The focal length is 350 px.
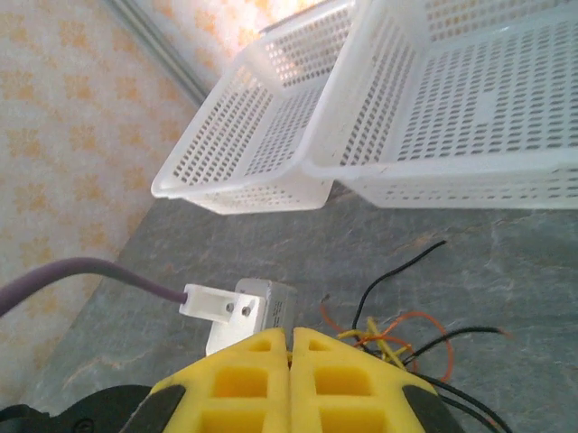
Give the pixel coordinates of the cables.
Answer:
(392,348)

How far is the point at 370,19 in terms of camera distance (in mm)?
434

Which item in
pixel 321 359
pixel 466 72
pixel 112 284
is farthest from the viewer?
pixel 112 284

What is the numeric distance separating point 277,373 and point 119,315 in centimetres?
54.6

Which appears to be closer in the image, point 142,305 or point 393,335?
point 393,335

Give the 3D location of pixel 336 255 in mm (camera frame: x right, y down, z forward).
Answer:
(47, 46, 382)

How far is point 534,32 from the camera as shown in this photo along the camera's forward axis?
0.411 m

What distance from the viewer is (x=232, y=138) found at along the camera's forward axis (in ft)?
1.889

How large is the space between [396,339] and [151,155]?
66.5 cm

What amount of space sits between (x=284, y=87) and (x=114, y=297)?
0.468 m

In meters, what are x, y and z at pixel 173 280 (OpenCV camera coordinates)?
(-0.172, 0.097, 0.511)

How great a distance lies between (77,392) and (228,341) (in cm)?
39.9

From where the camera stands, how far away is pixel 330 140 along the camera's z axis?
35.6 centimetres

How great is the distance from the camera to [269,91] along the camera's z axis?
646 mm

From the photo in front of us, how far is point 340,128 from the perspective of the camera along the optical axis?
14.54 inches

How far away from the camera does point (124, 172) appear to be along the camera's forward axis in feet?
2.389

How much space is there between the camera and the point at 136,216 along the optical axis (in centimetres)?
75.1

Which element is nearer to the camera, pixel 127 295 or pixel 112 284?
pixel 127 295
